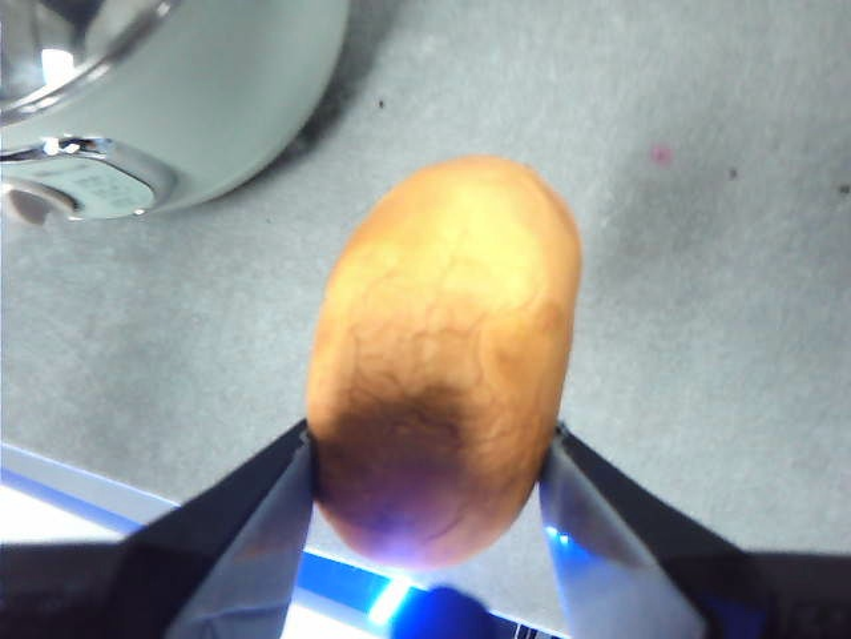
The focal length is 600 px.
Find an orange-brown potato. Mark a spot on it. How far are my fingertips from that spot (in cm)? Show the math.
Where the fingertips would meet: pixel (435, 433), depth ≈ 13.4 cm
Orange-brown potato: pixel (442, 349), depth ≈ 10.5 cm
Forward = object depth - fingertip depth = 10.5 - 13.4 = -2.9 cm
Right of the fingertips ≈ 0.1 cm
Down from the fingertips ≈ -2.0 cm
Total distance = sqrt(forward^2 + right^2 + down^2) = sqrt((-2.9)^2 + 0.1^2 + (-2.0)^2) = 3.5 cm
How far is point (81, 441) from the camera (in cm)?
37.4
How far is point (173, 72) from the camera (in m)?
0.25
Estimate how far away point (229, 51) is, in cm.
26.6
